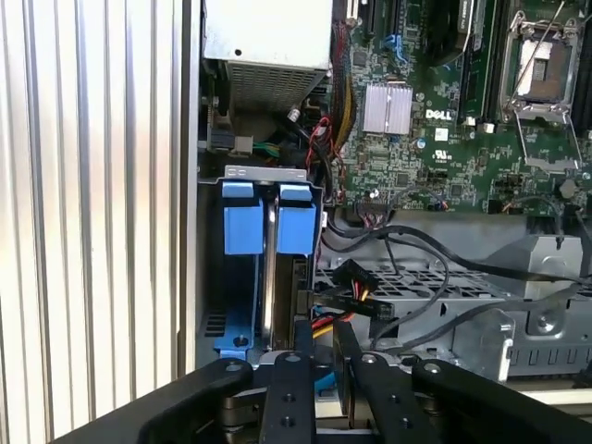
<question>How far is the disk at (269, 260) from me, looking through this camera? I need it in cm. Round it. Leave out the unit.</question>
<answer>21</answer>
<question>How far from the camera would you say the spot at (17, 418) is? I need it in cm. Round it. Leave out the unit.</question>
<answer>36</answer>
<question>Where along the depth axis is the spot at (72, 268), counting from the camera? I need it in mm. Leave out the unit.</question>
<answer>343</answer>
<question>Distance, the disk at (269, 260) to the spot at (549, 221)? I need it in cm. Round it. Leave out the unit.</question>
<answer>34</answer>
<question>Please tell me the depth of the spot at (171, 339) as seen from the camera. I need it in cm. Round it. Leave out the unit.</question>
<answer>37</answer>
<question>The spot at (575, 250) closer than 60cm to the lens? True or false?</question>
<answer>true</answer>
